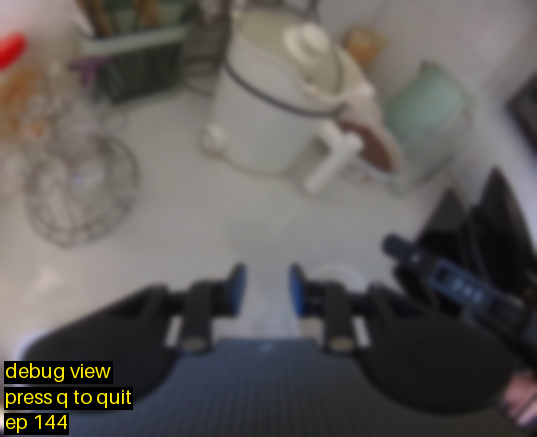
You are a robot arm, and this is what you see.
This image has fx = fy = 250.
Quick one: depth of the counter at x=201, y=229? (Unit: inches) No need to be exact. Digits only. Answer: 12
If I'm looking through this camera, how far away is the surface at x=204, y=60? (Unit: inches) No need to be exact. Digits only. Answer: 18
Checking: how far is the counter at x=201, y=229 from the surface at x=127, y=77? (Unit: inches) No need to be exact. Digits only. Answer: 10
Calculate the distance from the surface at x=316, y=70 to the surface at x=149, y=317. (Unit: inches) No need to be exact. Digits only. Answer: 12
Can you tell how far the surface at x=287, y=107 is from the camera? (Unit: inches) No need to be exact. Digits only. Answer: 10
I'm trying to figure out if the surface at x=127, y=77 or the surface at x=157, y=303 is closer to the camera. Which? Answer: surface at x=157, y=303
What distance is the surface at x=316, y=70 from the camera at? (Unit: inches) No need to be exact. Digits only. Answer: 10
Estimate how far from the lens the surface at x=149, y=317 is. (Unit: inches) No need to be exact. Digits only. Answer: 3
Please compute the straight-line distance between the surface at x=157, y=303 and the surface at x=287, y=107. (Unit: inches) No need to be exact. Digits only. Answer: 9
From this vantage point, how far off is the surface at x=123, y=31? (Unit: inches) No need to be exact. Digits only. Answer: 9
